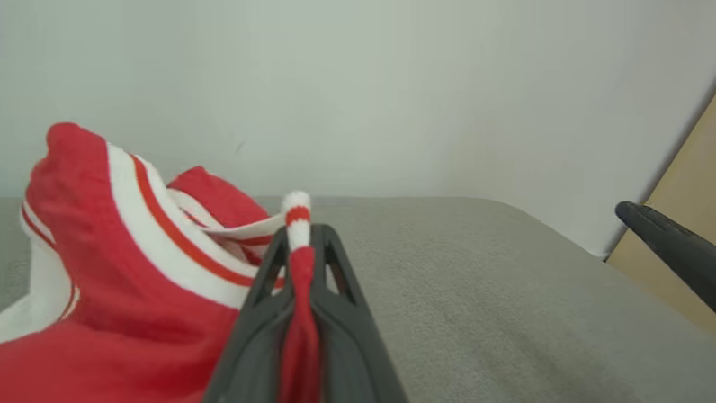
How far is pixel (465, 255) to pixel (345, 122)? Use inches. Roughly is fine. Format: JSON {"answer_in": 11}
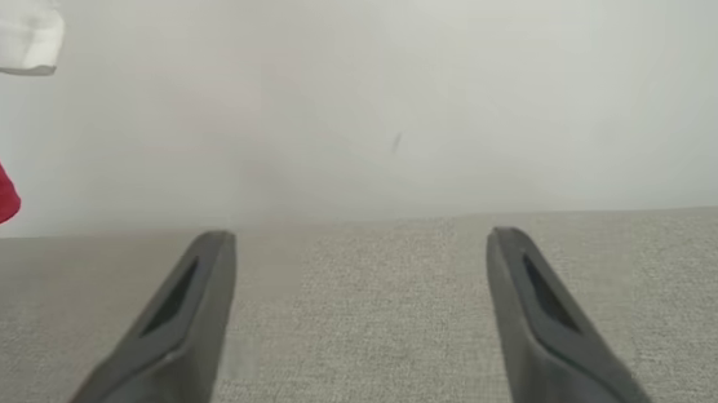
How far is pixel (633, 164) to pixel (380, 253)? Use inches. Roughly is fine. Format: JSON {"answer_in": 10}
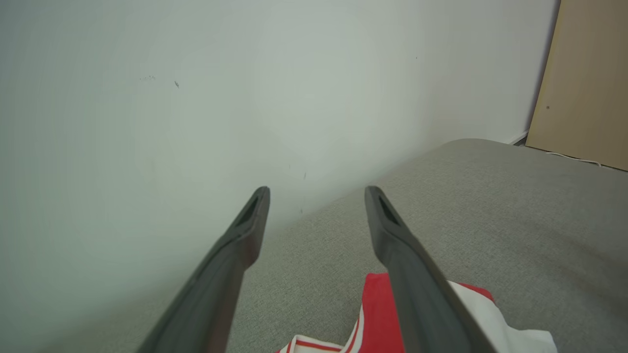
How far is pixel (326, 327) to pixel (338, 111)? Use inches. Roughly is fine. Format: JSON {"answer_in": 16}
